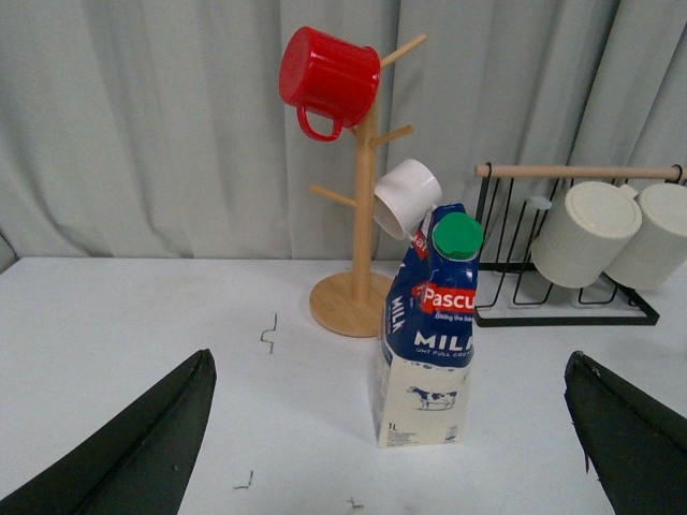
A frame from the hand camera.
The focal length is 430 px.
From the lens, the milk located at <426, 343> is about twenty-nine centimetres away.
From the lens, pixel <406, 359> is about thirty-one centimetres away.
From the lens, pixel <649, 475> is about eight centimetres away.
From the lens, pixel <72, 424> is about thirty-nine centimetres away.
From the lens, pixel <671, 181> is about forty-nine centimetres away.
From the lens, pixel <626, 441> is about eight centimetres away.
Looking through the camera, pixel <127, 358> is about forty-six centimetres away.
